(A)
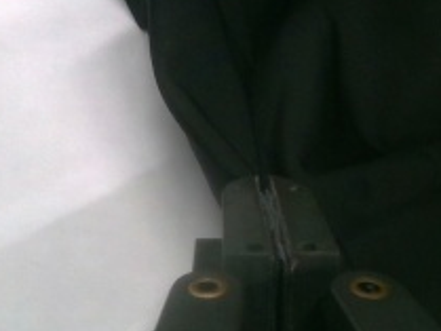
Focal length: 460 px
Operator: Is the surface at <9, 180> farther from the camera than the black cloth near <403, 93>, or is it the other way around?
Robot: black cloth near <403, 93>
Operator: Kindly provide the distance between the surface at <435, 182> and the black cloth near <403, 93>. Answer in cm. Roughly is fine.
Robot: 3
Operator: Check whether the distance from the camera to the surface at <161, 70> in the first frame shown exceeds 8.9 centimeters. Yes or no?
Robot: Yes.
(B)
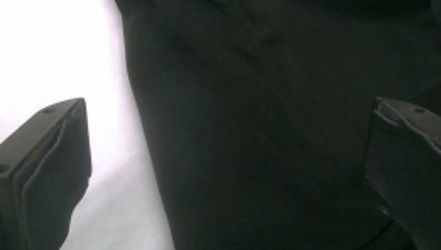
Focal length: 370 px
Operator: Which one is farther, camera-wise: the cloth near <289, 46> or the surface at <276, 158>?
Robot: cloth near <289, 46>
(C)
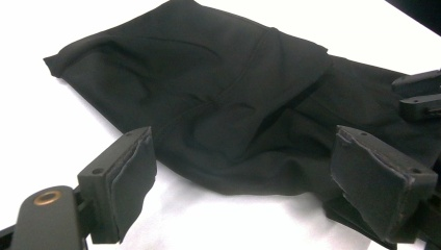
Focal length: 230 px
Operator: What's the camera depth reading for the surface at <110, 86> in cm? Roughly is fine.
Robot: 17
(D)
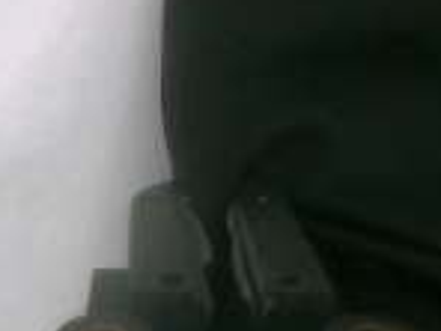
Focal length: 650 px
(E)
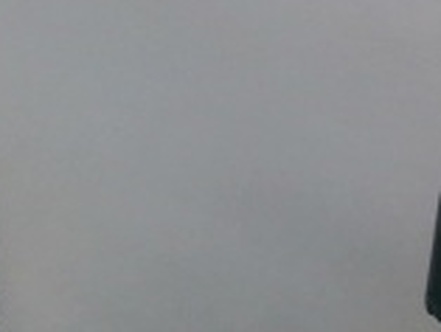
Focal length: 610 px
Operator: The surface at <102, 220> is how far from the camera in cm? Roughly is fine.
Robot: 20
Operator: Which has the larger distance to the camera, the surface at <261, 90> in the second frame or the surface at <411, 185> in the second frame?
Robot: surface at <261, 90> in the second frame
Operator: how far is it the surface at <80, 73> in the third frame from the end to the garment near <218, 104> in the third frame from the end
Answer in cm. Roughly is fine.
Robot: 11
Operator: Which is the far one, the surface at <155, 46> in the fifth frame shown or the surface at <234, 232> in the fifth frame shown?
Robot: surface at <155, 46> in the fifth frame shown
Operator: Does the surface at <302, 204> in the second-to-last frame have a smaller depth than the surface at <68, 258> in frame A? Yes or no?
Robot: No.
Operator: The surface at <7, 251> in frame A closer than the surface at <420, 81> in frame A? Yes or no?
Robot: Yes.
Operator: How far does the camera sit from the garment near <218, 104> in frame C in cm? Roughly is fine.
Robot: 20
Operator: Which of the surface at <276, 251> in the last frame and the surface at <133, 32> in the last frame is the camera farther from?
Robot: surface at <133, 32> in the last frame
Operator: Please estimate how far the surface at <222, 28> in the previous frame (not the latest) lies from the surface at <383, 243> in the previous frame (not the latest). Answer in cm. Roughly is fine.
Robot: 6
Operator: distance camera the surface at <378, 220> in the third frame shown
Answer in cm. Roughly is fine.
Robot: 7
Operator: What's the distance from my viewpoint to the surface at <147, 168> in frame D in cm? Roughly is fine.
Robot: 13
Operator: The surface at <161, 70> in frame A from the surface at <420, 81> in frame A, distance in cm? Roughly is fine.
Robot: 10
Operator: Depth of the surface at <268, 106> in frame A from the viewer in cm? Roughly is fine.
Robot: 15
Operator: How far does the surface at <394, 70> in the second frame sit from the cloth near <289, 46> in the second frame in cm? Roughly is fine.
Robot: 6
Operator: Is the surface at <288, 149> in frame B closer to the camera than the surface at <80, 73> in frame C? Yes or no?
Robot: Yes.
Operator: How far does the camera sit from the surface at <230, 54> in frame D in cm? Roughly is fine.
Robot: 15
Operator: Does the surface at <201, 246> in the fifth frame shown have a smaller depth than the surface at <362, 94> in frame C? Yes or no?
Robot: Yes.
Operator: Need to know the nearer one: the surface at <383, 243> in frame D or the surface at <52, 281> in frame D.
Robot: surface at <52, 281> in frame D
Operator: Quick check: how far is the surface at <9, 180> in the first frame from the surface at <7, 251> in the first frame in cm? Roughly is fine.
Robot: 2
